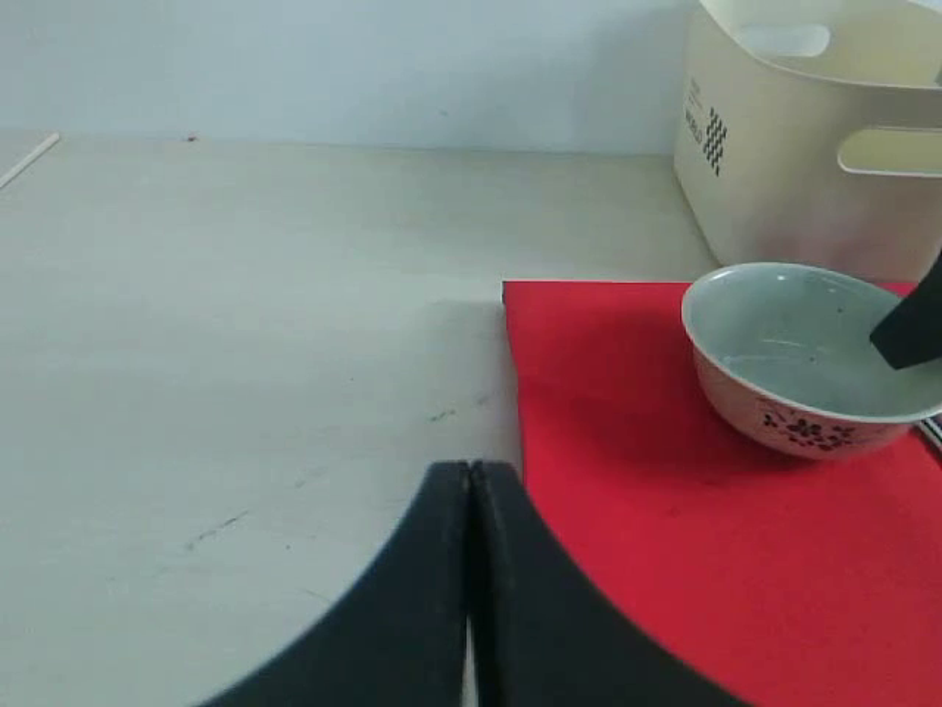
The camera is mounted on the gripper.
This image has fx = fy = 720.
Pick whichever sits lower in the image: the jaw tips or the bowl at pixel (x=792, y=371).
The jaw tips are lower in the image.
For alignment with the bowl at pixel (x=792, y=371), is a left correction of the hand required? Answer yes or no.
No
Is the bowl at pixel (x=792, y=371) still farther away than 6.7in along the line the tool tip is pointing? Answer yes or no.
Yes
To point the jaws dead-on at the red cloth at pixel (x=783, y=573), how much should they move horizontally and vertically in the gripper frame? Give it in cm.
It's 12.8cm right and 13.0cm down.
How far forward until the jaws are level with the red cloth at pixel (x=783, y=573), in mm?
144mm ahead.
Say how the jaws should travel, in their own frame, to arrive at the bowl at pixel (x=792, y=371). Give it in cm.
Move the gripper 17.3cm right, 9.1cm down and 25.7cm forward.
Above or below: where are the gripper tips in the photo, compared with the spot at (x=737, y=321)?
In the photo, the gripper tips are below the spot at (x=737, y=321).
